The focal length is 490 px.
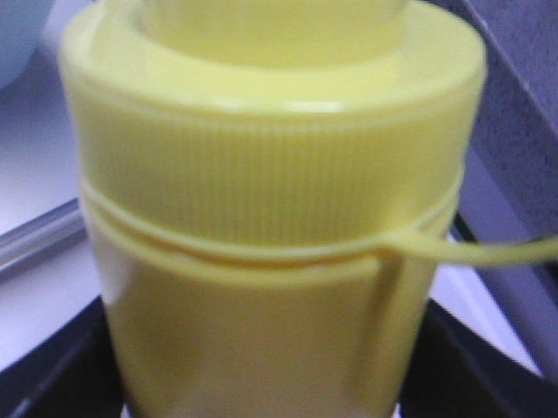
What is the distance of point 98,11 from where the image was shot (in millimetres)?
72

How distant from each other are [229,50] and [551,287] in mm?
335

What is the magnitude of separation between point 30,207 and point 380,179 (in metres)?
0.15

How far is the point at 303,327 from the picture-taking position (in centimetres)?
6.7

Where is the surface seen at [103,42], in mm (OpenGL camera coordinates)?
(-23, 22, -64)

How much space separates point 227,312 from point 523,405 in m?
0.04

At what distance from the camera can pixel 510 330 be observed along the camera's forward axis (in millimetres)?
350

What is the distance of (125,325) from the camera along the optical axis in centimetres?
7.7

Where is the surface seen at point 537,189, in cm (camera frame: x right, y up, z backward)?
(14.8, 1.1, -29.3)

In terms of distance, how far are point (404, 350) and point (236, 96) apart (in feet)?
0.17

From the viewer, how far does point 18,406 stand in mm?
65

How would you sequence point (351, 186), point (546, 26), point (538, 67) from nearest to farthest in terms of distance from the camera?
point (351, 186)
point (538, 67)
point (546, 26)

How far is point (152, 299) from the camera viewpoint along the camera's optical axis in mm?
68

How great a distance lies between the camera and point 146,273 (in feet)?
0.22

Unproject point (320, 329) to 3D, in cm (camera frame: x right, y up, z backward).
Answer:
(0.6, -1.6, -6.8)

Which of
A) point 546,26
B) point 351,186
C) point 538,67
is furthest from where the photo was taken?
point 546,26

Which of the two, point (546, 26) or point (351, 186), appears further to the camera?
point (546, 26)

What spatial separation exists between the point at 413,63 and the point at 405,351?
4.8cm

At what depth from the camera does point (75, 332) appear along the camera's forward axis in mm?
83

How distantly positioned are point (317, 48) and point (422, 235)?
0.03 metres

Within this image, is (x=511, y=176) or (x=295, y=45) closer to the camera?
(x=295, y=45)

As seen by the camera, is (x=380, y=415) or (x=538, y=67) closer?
(x=380, y=415)

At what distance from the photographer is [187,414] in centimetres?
7.8
